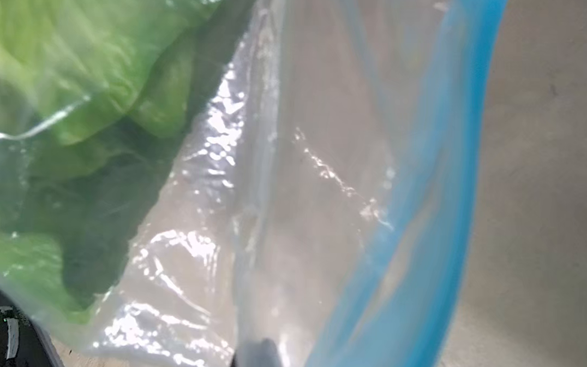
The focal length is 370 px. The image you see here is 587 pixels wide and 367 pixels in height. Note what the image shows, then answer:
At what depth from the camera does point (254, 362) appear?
8.9cm

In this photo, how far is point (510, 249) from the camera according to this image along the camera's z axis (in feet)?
0.541

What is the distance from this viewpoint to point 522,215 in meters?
0.164

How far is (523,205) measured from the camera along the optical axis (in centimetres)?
16.4

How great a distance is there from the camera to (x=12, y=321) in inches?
14.01

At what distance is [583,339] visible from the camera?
0.151 meters

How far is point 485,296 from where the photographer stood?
0.167 m

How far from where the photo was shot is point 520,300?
6.36 inches

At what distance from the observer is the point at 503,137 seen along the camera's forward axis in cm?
17.0

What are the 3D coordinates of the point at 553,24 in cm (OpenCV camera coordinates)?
(11.0, -6.4, 16.6)
